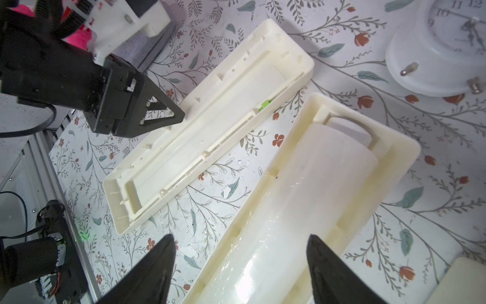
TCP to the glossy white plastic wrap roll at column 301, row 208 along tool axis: 0.045 m.
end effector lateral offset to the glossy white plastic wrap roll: Right by 0.050 m.
